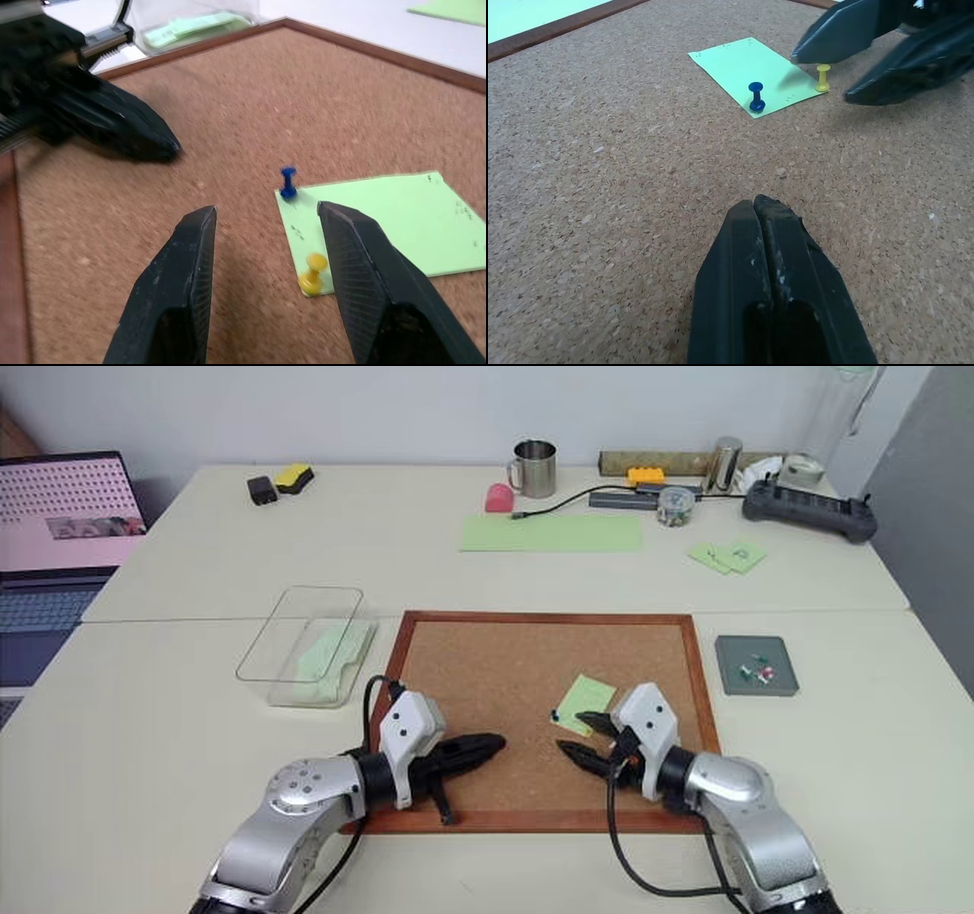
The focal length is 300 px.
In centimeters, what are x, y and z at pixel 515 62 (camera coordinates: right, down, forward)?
(-12.7, -7.1, 17.6)

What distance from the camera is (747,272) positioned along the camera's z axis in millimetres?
62

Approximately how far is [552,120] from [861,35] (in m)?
0.16

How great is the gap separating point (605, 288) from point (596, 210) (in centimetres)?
3.0

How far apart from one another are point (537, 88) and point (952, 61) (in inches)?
7.57

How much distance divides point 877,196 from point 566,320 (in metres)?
0.11

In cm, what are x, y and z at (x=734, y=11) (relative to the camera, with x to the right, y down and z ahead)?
(0.2, -13.6, 23.8)

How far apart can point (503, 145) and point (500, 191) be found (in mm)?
28

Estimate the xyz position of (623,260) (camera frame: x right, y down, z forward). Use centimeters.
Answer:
(-3.4, 2.5, 9.5)

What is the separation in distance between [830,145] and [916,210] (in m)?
0.04

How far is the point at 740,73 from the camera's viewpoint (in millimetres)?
173

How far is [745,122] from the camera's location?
0.470 feet

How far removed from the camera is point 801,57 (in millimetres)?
148

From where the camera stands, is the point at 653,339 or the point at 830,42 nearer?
the point at 653,339

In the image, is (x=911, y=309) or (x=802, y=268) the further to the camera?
(x=911, y=309)

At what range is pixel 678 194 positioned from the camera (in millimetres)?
113

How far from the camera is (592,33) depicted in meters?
0.21

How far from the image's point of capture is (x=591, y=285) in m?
0.09

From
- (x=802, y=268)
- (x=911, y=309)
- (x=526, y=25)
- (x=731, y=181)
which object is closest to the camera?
(x=802, y=268)

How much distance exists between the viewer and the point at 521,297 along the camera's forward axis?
0.09 meters

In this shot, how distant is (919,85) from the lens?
12.3 centimetres

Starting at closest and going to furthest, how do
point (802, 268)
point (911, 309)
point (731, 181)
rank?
point (802, 268)
point (911, 309)
point (731, 181)
